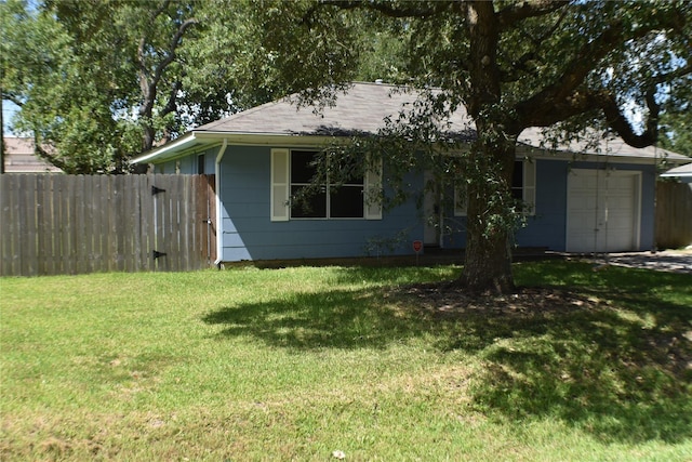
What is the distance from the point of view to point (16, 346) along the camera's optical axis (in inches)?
236

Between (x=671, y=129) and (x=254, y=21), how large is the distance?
7883 millimetres

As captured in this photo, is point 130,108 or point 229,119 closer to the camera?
point 229,119

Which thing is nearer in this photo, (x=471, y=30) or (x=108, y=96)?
(x=471, y=30)

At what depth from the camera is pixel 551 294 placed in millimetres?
8156

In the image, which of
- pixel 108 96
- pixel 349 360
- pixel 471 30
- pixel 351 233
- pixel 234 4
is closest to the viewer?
pixel 349 360

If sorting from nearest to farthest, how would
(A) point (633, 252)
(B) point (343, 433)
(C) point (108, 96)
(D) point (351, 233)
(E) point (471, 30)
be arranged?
(B) point (343, 433)
(E) point (471, 30)
(D) point (351, 233)
(A) point (633, 252)
(C) point (108, 96)

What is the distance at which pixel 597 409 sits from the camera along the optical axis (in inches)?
194

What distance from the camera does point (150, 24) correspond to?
20672mm

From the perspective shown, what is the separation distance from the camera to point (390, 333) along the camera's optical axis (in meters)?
6.57

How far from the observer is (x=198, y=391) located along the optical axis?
481 centimetres

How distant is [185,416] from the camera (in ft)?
14.2

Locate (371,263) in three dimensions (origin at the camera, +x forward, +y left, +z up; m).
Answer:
(12.60, -0.58, -0.74)

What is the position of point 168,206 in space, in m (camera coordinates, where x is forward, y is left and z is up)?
(11.20, 3.61, 0.50)

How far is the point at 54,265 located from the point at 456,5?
28.5 feet

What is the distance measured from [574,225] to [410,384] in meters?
12.2

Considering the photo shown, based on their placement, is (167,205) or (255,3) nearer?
(255,3)

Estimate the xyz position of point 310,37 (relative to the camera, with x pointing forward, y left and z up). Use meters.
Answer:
(10.04, 0.64, 3.52)

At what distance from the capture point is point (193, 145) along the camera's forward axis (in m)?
13.0

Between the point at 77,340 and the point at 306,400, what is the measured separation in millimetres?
3131

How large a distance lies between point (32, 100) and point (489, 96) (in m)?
18.9

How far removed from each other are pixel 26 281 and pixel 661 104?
11284mm

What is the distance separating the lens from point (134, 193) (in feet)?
36.0
